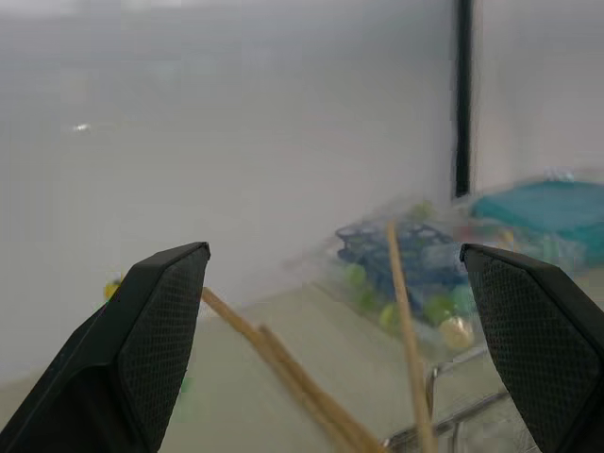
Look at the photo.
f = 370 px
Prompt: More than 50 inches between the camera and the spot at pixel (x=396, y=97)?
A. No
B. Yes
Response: A

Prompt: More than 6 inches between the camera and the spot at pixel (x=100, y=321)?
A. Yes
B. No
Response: B

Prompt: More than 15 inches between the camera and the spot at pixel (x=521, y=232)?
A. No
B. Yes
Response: B

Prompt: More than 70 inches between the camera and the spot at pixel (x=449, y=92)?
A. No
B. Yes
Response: A

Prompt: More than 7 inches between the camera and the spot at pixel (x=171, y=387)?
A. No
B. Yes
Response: A

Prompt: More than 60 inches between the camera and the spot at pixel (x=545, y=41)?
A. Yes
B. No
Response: B

